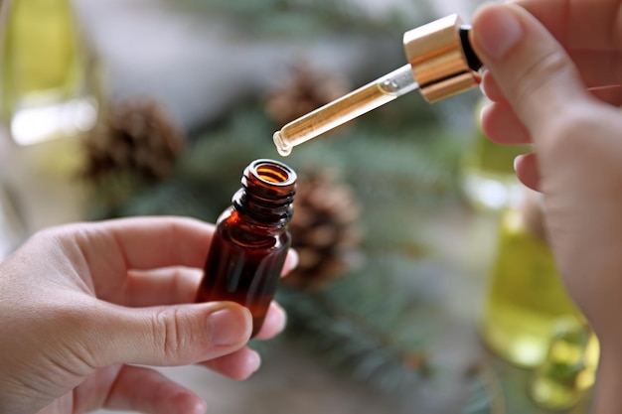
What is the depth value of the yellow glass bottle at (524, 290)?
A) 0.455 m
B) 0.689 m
A)
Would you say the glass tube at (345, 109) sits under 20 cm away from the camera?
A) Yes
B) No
B)
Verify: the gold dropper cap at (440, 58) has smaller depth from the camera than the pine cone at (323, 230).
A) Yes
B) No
A)
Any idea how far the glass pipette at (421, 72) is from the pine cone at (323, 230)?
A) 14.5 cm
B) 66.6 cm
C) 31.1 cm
A)
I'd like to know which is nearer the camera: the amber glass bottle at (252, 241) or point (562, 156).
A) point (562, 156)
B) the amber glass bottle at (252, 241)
A)
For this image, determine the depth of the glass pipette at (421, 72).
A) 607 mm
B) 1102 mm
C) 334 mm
C)
